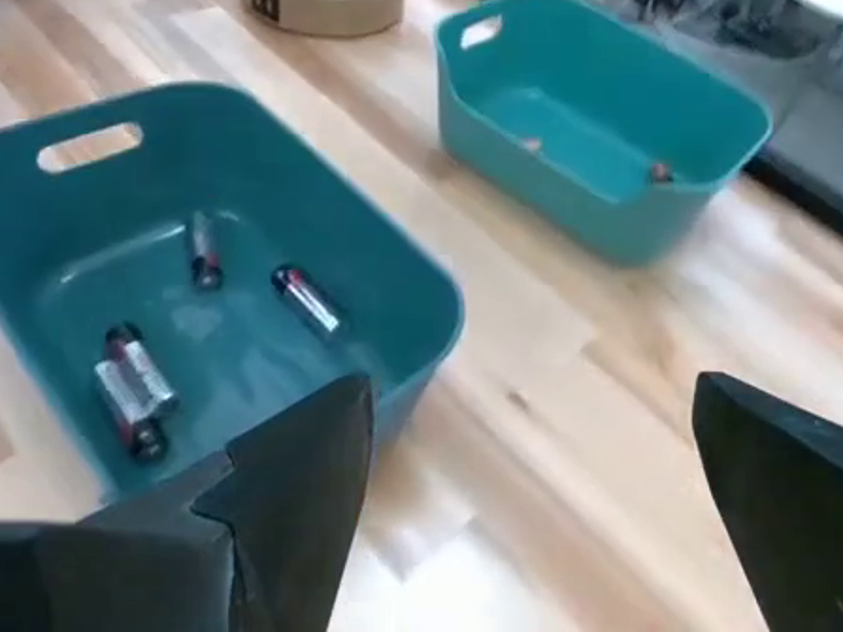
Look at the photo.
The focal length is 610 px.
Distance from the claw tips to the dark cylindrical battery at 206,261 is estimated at 258 millimeters.
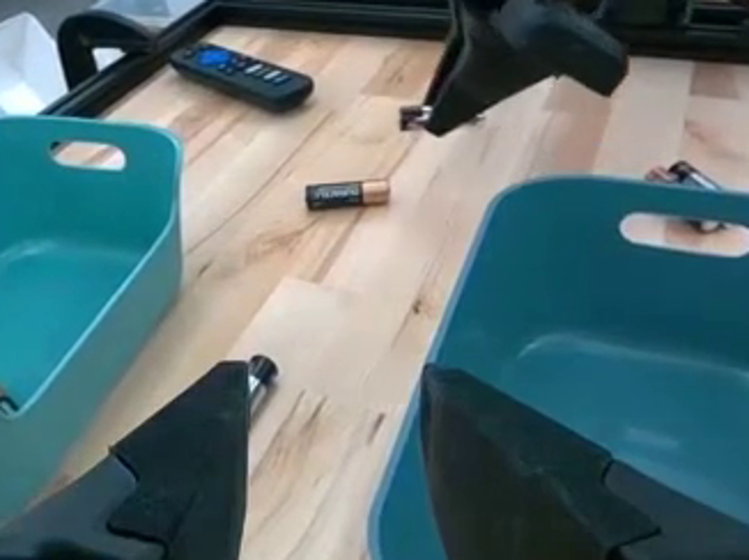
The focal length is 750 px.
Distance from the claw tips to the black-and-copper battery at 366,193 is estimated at 336 millimeters.
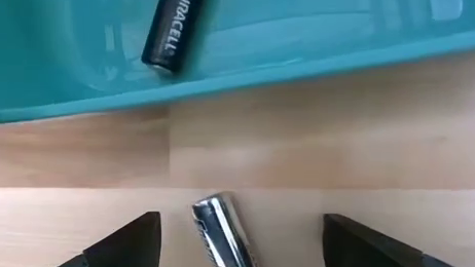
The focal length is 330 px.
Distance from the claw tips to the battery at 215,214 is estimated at 9 millimeters.
